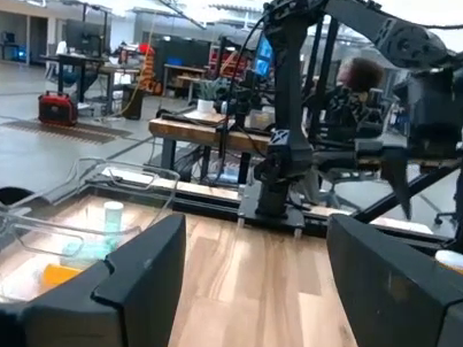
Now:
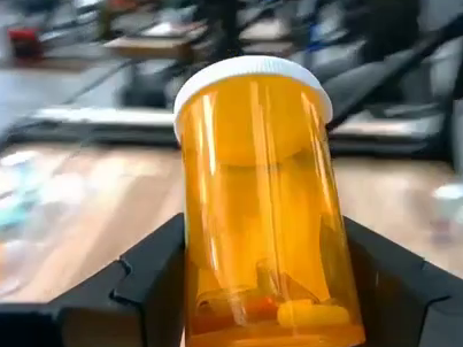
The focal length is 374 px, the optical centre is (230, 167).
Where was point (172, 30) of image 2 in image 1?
[209, 117]
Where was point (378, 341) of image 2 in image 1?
on the gripper
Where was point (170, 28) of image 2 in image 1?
[207, 114]
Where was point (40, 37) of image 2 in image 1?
[75, 106]
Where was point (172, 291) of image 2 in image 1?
on the gripper
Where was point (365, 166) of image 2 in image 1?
hidden
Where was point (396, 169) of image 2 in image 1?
hidden
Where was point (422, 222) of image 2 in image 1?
hidden
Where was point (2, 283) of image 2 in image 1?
hidden
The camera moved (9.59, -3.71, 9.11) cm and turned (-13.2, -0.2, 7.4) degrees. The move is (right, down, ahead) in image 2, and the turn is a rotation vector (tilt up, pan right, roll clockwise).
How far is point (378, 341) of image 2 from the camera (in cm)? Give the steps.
In image 1: it moves with the camera, so can't triangulate
Depth by eye ~ 7.6 cm
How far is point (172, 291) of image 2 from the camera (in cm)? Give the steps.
In image 1: it moves with the camera, so can't triangulate
Depth by eye ~ 8.1 cm
